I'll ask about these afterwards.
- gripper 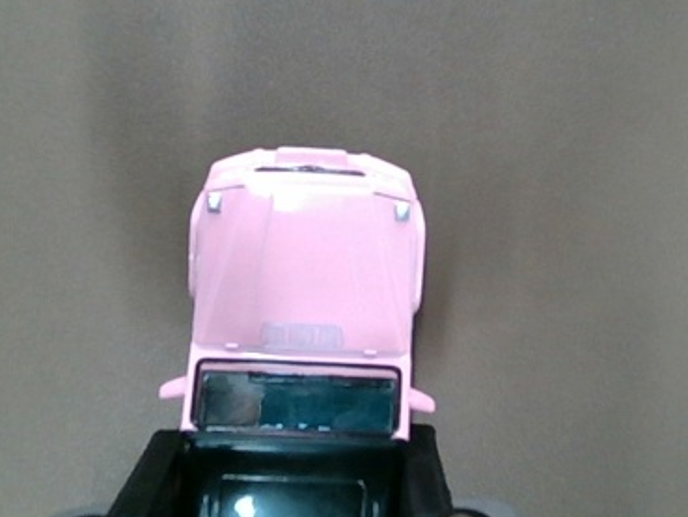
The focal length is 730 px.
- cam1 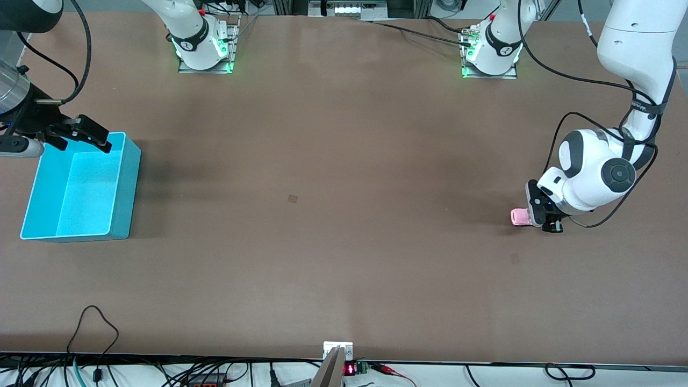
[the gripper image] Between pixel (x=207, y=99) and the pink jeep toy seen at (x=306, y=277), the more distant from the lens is pixel (x=207, y=99).
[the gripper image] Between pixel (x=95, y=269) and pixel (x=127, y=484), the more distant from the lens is pixel (x=95, y=269).
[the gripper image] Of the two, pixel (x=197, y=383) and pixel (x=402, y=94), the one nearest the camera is pixel (x=197, y=383).
